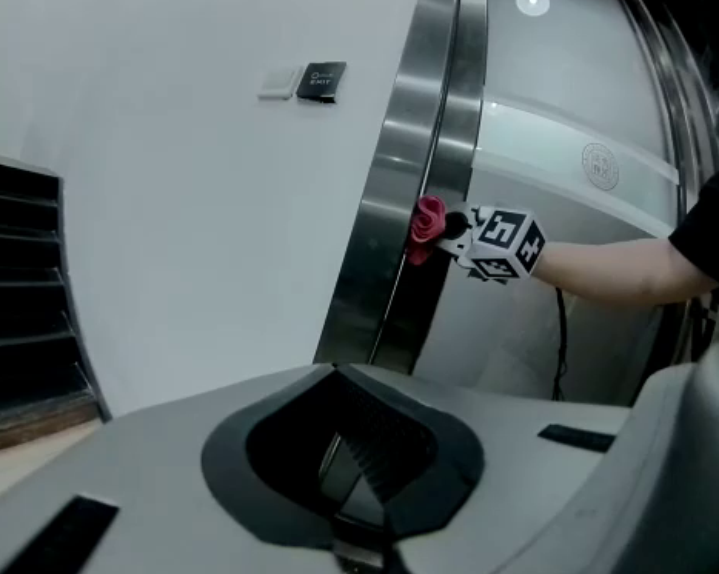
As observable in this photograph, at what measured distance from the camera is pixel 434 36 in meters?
0.248

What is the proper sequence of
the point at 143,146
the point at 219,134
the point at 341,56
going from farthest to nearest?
the point at 143,146
the point at 219,134
the point at 341,56

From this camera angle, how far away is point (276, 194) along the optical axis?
377 mm

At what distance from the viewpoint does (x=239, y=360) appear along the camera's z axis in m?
0.429

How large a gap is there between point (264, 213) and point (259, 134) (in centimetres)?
17.1

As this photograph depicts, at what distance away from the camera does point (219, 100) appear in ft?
1.255

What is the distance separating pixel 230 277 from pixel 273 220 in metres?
0.145

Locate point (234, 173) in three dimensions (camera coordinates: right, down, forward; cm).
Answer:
(-25.2, -22.4, 39.1)

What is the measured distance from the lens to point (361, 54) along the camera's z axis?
0.310m

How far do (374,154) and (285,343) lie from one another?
346 millimetres

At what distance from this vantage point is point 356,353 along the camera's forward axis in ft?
1.106

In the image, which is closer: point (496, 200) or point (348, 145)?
point (348, 145)

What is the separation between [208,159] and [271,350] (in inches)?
17.04

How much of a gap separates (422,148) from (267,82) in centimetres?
38.1

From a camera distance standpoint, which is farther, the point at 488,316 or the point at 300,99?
the point at 488,316

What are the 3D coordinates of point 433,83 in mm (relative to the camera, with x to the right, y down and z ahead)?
(123, -303, 266)

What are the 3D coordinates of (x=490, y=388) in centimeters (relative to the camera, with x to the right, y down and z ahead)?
(30.9, 24.9, 51.9)

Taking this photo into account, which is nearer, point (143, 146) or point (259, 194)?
point (259, 194)

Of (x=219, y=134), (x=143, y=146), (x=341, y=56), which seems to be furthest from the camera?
(x=143, y=146)

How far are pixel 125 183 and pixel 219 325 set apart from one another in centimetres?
62.9

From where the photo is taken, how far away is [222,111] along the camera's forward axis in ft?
1.259

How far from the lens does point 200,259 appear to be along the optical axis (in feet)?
1.400

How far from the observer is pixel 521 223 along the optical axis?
0.240m
